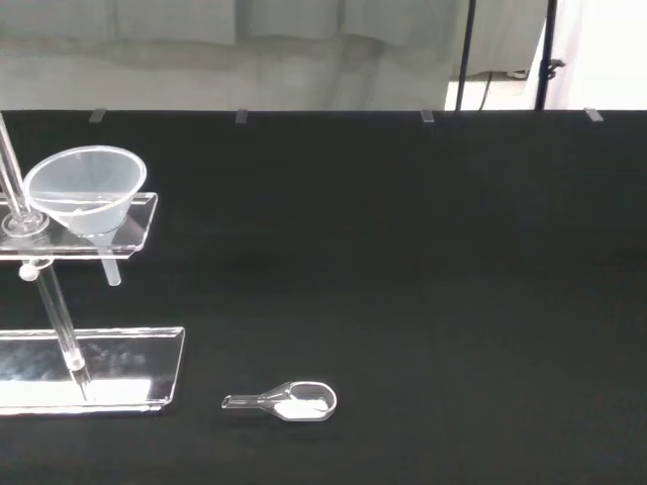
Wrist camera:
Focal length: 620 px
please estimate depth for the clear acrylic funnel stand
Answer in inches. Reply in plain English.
The clear acrylic funnel stand appears at a camera distance of 24.4 in.
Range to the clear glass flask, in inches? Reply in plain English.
From where the picture was taken, the clear glass flask is about 23.2 in away.
